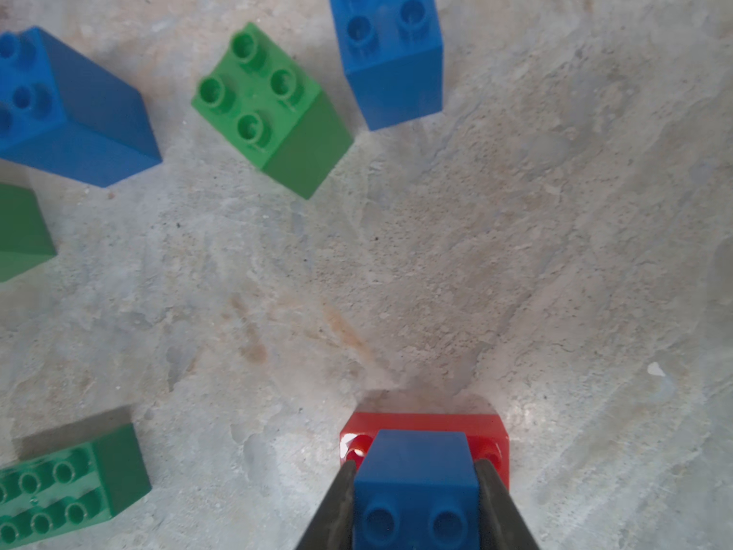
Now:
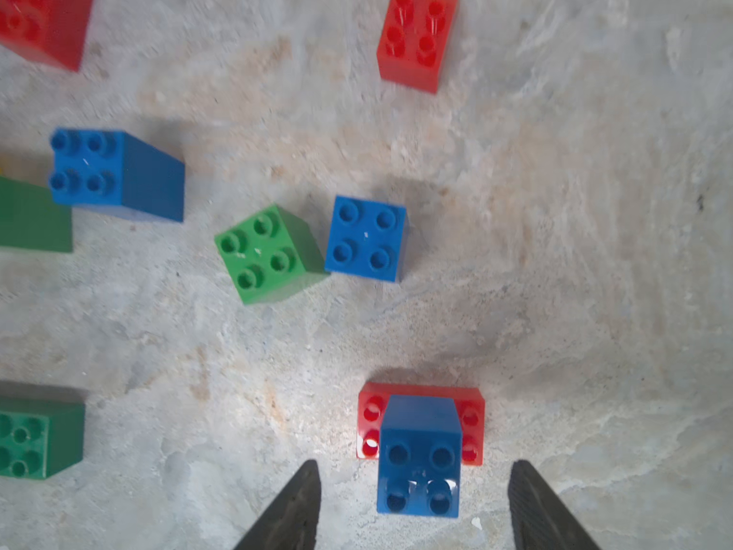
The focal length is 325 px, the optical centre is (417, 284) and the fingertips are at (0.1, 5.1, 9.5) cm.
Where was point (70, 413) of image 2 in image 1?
[115, 433]
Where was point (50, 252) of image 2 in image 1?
[32, 260]
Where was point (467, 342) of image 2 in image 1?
[555, 144]
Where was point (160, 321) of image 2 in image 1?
[179, 289]
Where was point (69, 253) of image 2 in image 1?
[54, 257]
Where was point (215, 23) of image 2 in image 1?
out of view
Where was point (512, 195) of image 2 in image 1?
out of view
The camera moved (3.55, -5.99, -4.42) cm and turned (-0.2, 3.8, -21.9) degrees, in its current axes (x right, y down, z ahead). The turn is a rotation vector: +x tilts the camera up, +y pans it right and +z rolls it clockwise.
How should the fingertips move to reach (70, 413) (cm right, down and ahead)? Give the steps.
In image 1: (115, 433)
Lens distortion: small
With the camera's turn undone = (115, 433) rotated by (0.2, -3.8, 21.9) degrees = (36, 306)
Disparity in y = 306 - 413 = -107 px
Pixels from centre = 306 - 284 = 22 px
Depth = (focal length * move down - pixels from centre * move ahead) / disparity = (325 * (-5.99) - 22 * (-4.42)) / (-107) = (-1946.75 - (-97.24)) / (-107) = -1849.51 / (-107) = 17.3 cm
Right of the camera ≈ -18.6 cm
Down from the camera ≈ 6.4 cm
From the fingertips = (right, down, depth) - fingertips = (-18.6, 6.4, 17.3) - (0.1, 5.1, 9.5) = (-18.7, 1.3, 7.8) cm
Would closing now pinch that exact spot? no
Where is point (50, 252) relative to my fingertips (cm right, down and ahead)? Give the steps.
In image 1: (32, 260)
Lens distortion: small
With the camera's turn undone = (32, 260) rotated by (0.2, -3.8, 21.9) degrees = (17, 98)
Disparity in y = 98 - 252 = -154 px
Pixels from centre = 98 - 284 = -186 px
Depth = (focal length * move down - pixels from centre * move ahead) / disparity = (325 * (-5.99) - (-186) * (-4.42)) / (-154) = (-1946.75 - 822.12) / (-154) = -2768.87 / (-154) = 18.0 cm
Right of the camera = (x - centre x) * depth / focal length = (50 - 417) * 18.0 / 325 = -20.3 cm
Down from the camera = (y - centre y) * depth / focal length = (252 - 284) * 18.0 / 325 = -1.8 cm
From the fingertips = (right, down, depth) - fingertips = (-20.3, -1.8, 18.0) - (0.1, 5.1, 9.5) = (-20.4, -6.9, 8.5) cm
Would closing now pinch that exact spot? no
